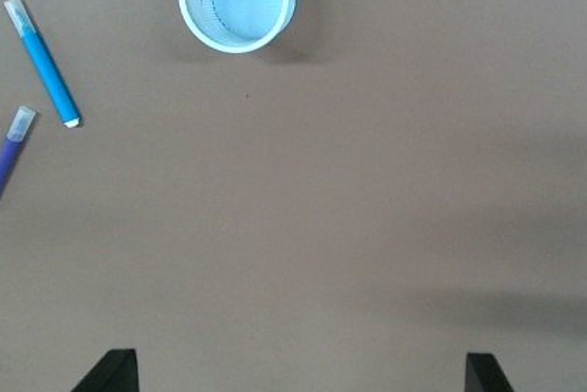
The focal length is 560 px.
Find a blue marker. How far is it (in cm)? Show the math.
Position in the image: (23, 25)
Opposite edges: (12, 0), (74, 125)
Apparent span = sqrt((74 - 12)**2 + (125 - 0)**2) = 140 px
True span ~ 13.3 cm
Distance = focal length * true span / apparent span = 560 * 13.3 / 140 = 53.2 cm
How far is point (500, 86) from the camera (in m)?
0.56
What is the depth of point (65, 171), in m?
0.59
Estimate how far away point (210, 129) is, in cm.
57.7
